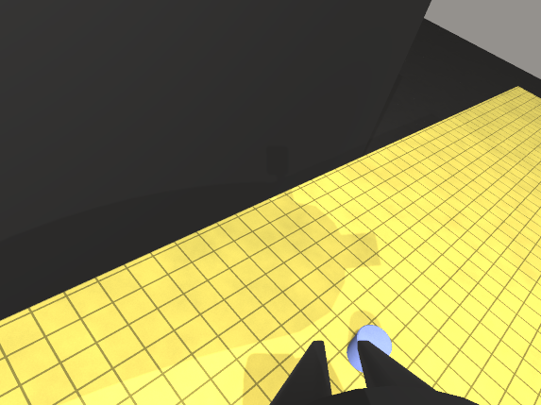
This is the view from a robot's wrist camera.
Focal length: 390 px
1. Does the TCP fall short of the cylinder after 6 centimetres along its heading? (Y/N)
Y
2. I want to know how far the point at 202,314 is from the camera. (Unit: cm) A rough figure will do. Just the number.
32
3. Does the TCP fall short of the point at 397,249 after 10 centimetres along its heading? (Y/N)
Y
